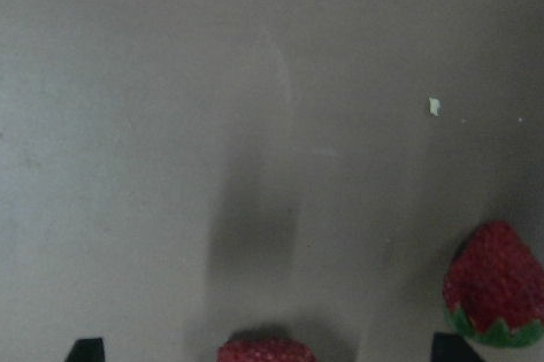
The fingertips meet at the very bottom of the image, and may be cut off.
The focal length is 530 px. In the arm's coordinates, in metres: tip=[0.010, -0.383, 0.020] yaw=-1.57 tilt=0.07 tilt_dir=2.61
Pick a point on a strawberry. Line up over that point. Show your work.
Strawberry: at (497, 287)
Going straight down, the gripper lands at: (263, 309)
Error right in the picture ≈ 0.069 m
Error up in the picture ≈ 0.017 m
Picture right, in the arm's axes = (cos(yaw), sin(yaw)) = (cos(-1.57), sin(-1.57)) = (0.001, -1.000)
Picture up, in the arm's axes = (-sin(yaw), cos(yaw)) = (1.000, 0.001)
Move = error right × picture right + error up × picture up = 0.069 × (0.001, -1.000) + 0.017 × (1.000, 0.001) = (0.017, -0.069) m
New position = tip + move = (0.010, -0.383) + (0.017, -0.069) = (0.027, -0.452) m
Distance to move = √(0.017² + (-0.069)²) = 0.071 m
Lined up before the move (within 0.02 m)? 0.071 ≥ 0.02, so no
